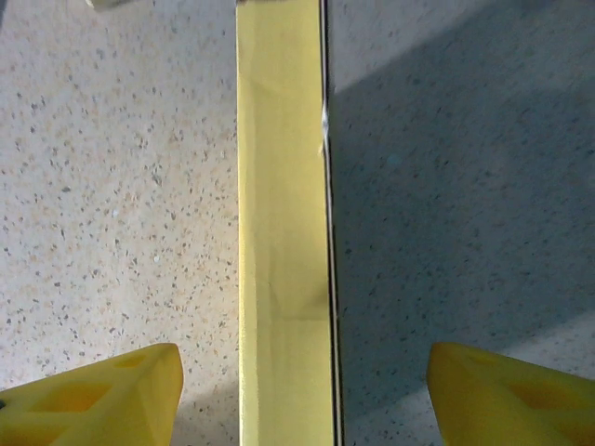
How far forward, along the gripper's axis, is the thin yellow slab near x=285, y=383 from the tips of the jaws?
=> Still 7 millimeters.
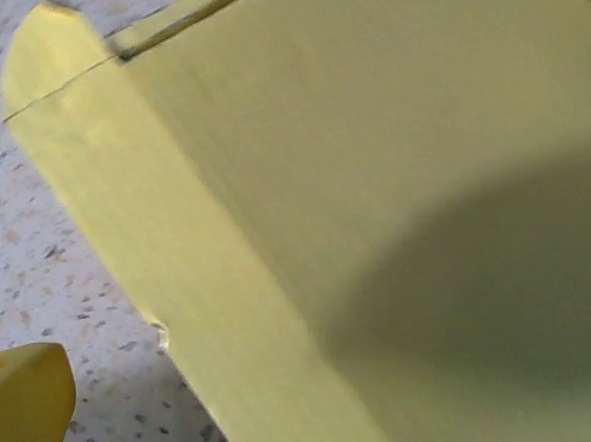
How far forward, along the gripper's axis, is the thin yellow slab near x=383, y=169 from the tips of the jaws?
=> Still 60 millimeters.
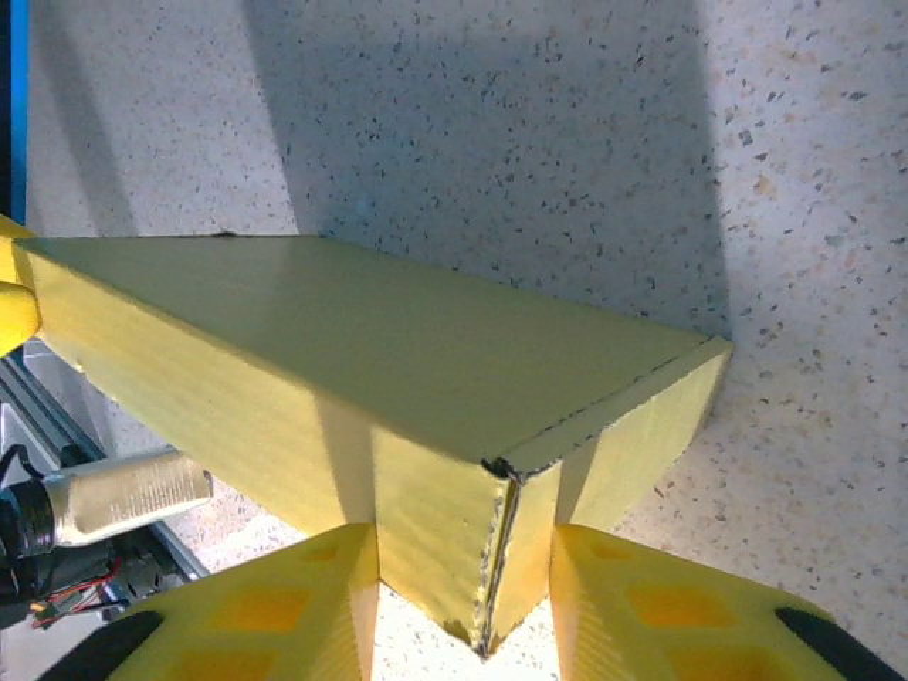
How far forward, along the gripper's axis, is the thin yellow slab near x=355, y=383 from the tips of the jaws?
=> Still 22 millimeters.
